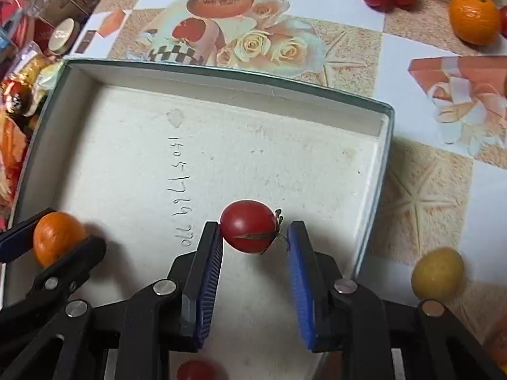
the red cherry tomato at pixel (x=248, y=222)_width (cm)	2.4
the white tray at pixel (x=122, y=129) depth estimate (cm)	18.4
